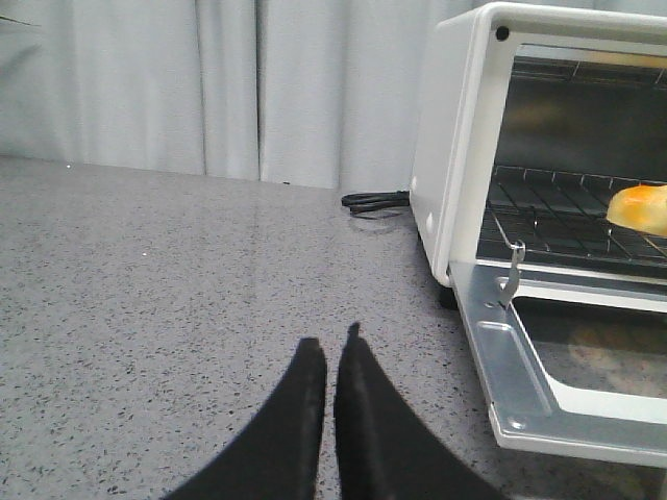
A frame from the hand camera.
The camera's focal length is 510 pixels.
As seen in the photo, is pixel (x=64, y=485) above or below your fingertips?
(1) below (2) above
(1) below
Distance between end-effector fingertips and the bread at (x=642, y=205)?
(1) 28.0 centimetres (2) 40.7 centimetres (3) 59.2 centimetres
(1) 28.0 centimetres
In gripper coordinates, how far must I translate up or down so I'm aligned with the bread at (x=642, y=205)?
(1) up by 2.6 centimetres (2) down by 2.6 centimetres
(2) down by 2.6 centimetres
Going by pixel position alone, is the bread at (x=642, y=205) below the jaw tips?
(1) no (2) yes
(1) no
